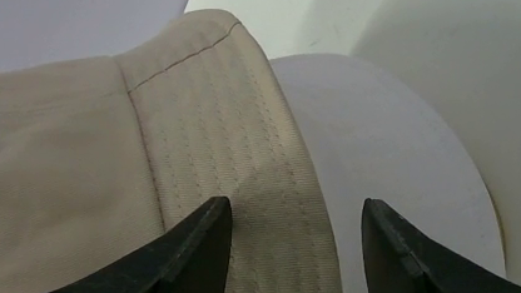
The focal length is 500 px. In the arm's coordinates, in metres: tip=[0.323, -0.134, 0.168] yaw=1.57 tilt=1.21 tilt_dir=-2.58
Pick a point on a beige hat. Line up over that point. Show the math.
Beige hat: pixel (44, 170)
Where the gripper would land: (287, 199)
Error right in the image ≈ -0.044 m
Error up in the image ≈ 0.008 m
Image right, in the arm's axes = (cos(yaw), sin(yaw)) = (cos(1.57), sin(1.57)) = (0.001, 1.000)
Image up, in the arm's axes = (-sin(yaw), cos(yaw)) = (-1.000, 0.001)
Move = error right · image right + error up · image up = -0.044 · (0.001, 1.000) + 0.008 · (-1.000, 0.001) = (-0.008, -0.044) m
New position = tip + move = (0.323, -0.134) + (-0.008, -0.044) = (0.315, -0.178) m
Distance to move = √((-0.008)² + (-0.044)²) = 0.045 m
Lined up to begin with (within 0.02 m)? 0.045 ≥ 0.02, so no
